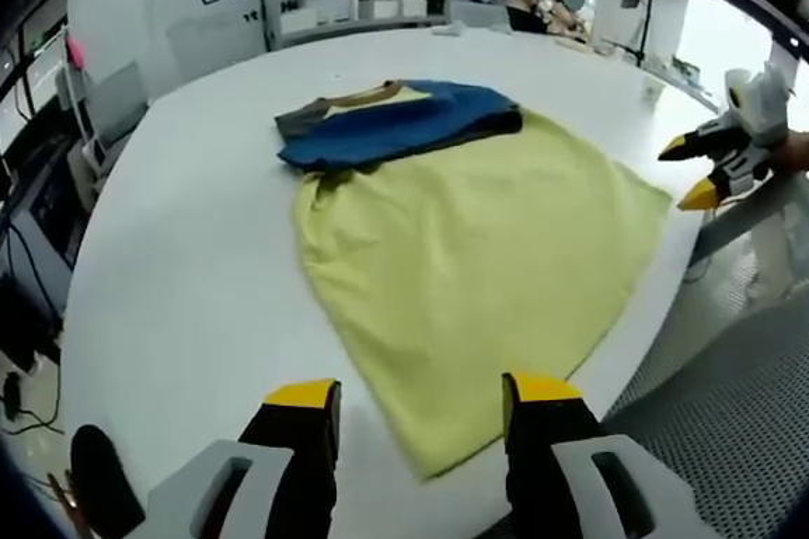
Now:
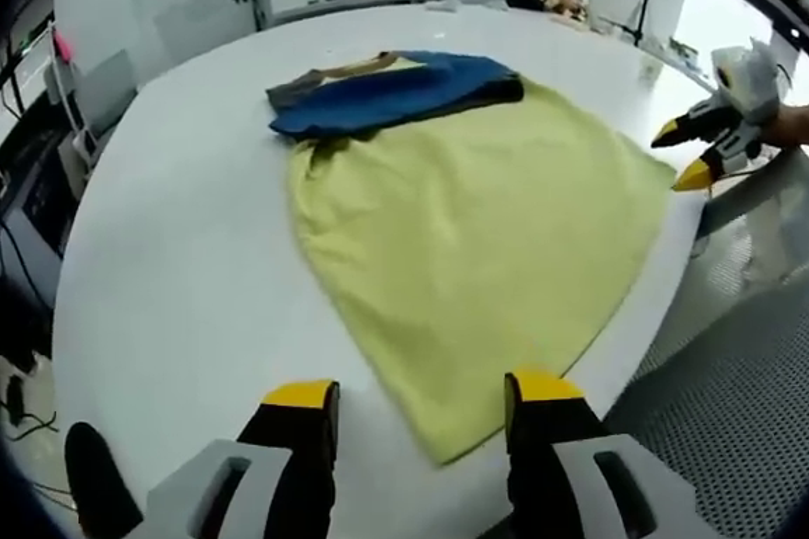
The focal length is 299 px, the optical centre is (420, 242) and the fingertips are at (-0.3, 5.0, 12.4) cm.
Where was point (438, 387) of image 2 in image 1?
[430, 406]
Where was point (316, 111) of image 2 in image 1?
[323, 142]
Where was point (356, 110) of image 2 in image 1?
[361, 142]
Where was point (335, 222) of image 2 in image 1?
[339, 252]
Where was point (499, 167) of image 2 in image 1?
[499, 198]
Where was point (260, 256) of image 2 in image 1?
[267, 280]
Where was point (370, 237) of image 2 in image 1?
[372, 268]
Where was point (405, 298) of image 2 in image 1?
[404, 325]
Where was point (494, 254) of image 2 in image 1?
[489, 284]
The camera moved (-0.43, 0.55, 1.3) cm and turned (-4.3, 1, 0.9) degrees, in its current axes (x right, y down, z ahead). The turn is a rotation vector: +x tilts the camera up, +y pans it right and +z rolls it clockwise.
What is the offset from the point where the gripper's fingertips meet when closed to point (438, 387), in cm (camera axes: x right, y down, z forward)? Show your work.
In image 1: (430, 406)
Lens distortion: noticeable, but triangulation still works here
Without the rotation = (430, 406) rotated by (4.3, -1, -0.9) degrees = (427, 378)
Parallax in x = 427 - 438 = -11 px
Pixels from centre = 427 - 420 = 7 px
Depth = (focal length * move right - pixels from centre * move ahead) / parallax = (299 * (-0.43) - 7 * 1.3) / (-11) = (-128.57 - 9.1) / (-11) = -137.67 / (-11) = 12.5 cm
Right of the camera ≈ 0.8 cm
Down from the camera ≈ 6.6 cm
From the fingertips = (right, down, depth) - fingertips = (0.8, 6.6, 12.5) - (-0.3, 5.0, 12.4) = (1.1, 1.6, 0.1) cm
Between the fingers? maybe
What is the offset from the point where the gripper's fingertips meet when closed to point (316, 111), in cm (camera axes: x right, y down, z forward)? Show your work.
In image 1: (323, 142)
Lens distortion: too large to triangulate
Depth by eye ≈ 25.5 cm
Right of the camera ≈ -10.0 cm
Down from the camera ≈ -12.6 cm
From the fingertips = (right, down, depth) - fingertips = (-10.0, -12.6, 25.5) - (-0.3, 5.0, 12.4) = (-9.7, -17.6, 13.1) cm
Between the fingers? no
